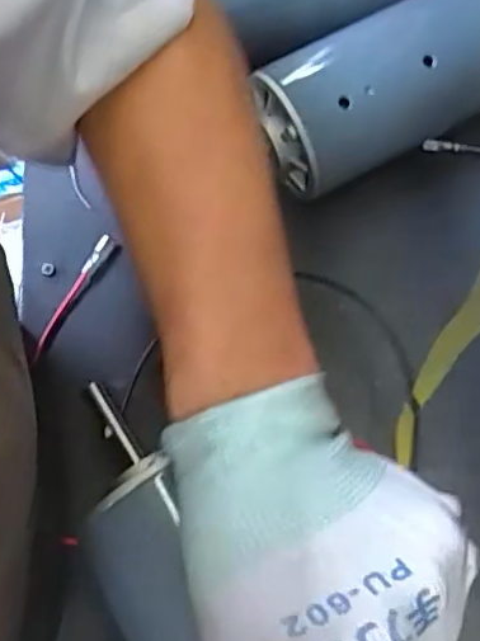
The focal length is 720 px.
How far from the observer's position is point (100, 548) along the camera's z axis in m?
0.29

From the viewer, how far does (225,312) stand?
0.26 meters

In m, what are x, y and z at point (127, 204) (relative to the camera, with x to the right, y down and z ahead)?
(-0.043, -0.044, 0.272)

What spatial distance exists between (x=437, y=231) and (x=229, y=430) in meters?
0.20

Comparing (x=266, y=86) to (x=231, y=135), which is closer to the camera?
(x=231, y=135)

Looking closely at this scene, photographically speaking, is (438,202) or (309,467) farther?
(438,202)

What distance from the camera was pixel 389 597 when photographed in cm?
20.5

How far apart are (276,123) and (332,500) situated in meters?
0.21

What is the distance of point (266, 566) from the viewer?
216 mm

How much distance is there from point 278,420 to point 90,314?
181mm

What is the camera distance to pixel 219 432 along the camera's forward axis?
9.51 inches

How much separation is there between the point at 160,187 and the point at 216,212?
2.3 centimetres

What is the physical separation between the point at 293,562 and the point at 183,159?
145mm

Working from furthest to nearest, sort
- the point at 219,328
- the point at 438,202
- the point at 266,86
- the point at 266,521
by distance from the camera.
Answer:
the point at 438,202, the point at 266,86, the point at 219,328, the point at 266,521

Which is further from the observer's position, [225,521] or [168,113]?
[168,113]

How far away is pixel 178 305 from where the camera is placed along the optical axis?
25.5 centimetres

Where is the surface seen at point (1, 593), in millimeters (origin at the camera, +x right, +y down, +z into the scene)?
(-72, 82, 224)

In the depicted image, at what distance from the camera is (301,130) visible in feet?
1.17

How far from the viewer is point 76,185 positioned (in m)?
0.40

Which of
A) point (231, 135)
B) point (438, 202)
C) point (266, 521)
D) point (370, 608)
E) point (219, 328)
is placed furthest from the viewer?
point (438, 202)

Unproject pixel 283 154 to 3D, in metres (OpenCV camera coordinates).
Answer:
(0.023, -0.086, 0.367)

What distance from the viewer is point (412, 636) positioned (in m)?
0.20

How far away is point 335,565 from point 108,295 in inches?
8.90
